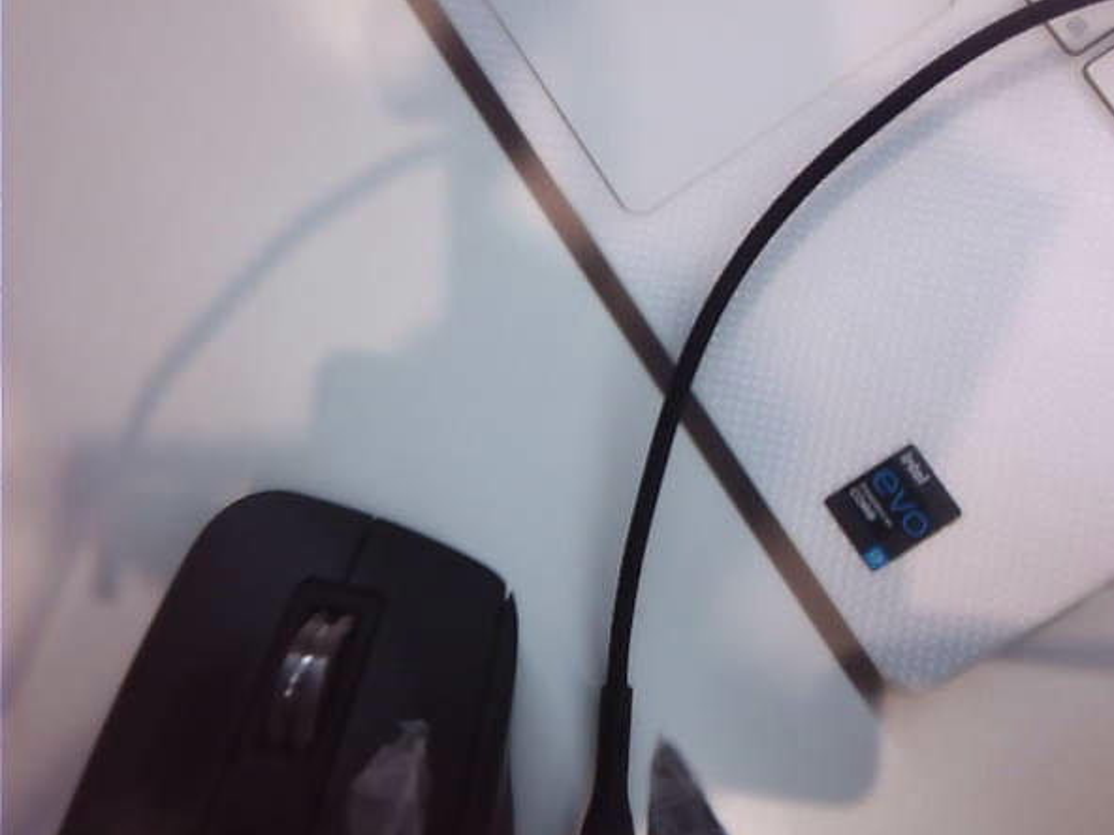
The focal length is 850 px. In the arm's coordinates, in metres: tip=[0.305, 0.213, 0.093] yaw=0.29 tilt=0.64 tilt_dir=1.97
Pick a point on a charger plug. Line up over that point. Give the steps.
Charger plug: at (608, 820)
Going straight down, the gripper lands at: (591, 657)
Offset right in the image ≈ 0.004 m
Offset up in the image ≈ -0.024 m
Image right, in the arm's axes = (cos(yaw), sin(yaw)) = (cos(0.29), sin(0.29)) = (0.958, 0.286)
Image up, in the arm's axes = (-sin(yaw), cos(yaw)) = (-0.286, 0.958)
Move = offset right × image right + offset up × image up = 0.004 × (0.958, 0.286) + (-0.024) × (-0.286, 0.958) = (0.011, -0.022) m
New position = tip + move = (0.305, 0.213) + (0.011, -0.022) = (0.316, 0.191) m
Length of the move = √(0.011² + (-0.022)²) = 0.025 m
Lined up already (within 0.02 m)? 0.025 ≥ 0.02, so no
